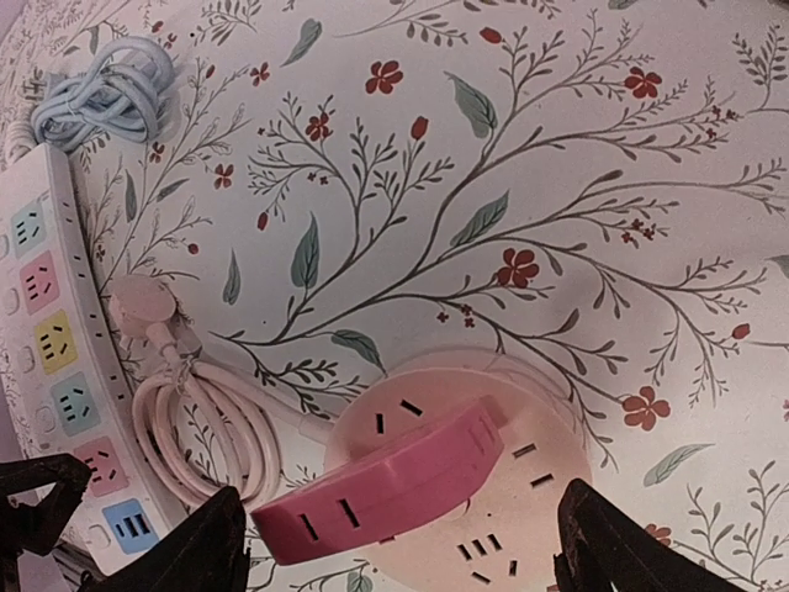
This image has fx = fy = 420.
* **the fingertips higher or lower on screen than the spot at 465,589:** higher
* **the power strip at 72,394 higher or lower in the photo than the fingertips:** higher
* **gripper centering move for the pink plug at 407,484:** right: 0.0 inches; up: 0.7 inches
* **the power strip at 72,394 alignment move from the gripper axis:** left: 7.9 inches; down: 2.1 inches
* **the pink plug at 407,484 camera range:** 3.2 inches
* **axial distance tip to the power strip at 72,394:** 3.8 inches
